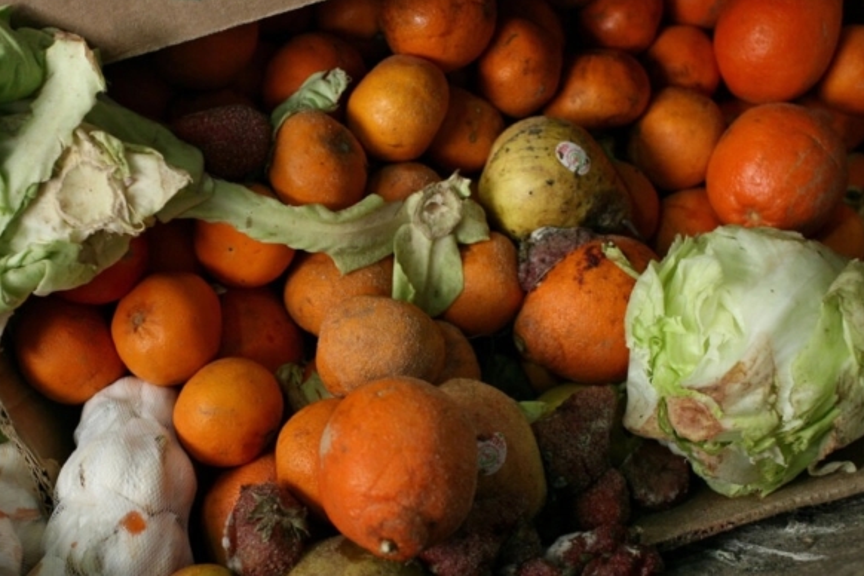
Measure the brown spoiled fruit near (502,447) for me, longest side. Round it. Use a full sentence.
Answer: From one end to the other, the brown spoiled fruit near (502,447) is roughly 3 inches.
Give me the width of the orange near (398,466), please. Round it. Use a full sentence.
Answer: The physical width of the orange near (398,466) comes out to 3 inches.
Where along the depth axis is the brown spoiled fruit near (502,447), counting from the camera? Round it. Use a full sentence.
Answer: The camera depth at the brown spoiled fruit near (502,447) is 21 inches.
